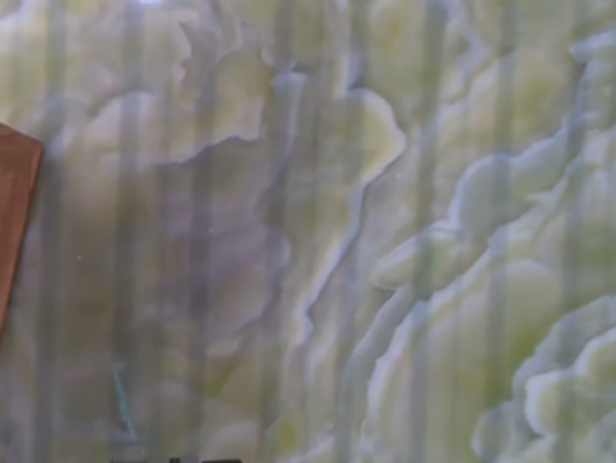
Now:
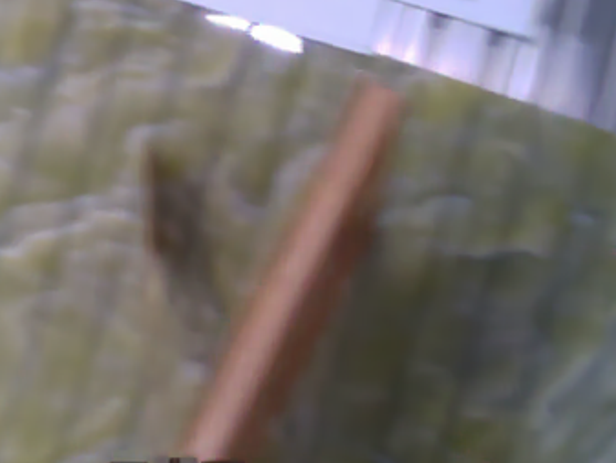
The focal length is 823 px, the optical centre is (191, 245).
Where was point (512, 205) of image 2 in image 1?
[205, 86]
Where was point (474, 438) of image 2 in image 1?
[235, 378]
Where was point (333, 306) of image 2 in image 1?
[22, 270]
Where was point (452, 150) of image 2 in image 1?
[113, 39]
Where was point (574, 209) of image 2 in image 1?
[280, 70]
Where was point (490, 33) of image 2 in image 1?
out of view
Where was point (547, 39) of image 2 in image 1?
out of view
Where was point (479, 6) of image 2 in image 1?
out of view
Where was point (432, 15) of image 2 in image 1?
out of view
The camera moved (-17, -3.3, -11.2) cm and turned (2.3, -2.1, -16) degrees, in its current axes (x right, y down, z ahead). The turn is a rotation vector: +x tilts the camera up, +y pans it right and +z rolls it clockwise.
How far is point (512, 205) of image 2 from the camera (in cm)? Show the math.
Match in image 1: (205, 86)
Lens distortion: small
With the camera's turn undone = (205, 86) rotated by (-2.3, 2.1, 16) degrees = (273, 133)
Disparity in x = 273 - 512 = -239 px
Pixels from centre = 273 - 191 = 82 px
Depth = (focal length * move right - pixels from centre * move ahead) / disparity = (823 * (-17) - 82 * (-11.2)) / (-239) = (-13991 - (-918.4)) / (-239) = -13072.6 / (-239) = 54.7 cm
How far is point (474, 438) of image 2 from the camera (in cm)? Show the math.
Match in image 1: (235, 378)
Lens distortion: small
With the camera's turn undone = (235, 378) rotated by (-2.3, 2.1, 16) degrees = (222, 423)
Disparity in x = 222 - 474 = -252 px
Pixels from centre = 222 - 191 = 31 px
Depth = (focal length * move right - pixels from centre * move ahead) / disparity = (823 * (-17) - 31 * (-11.2)) / (-252) = (-13991 - (-347.2)) / (-252) = -13643.8 / (-252) = 54.1 cm
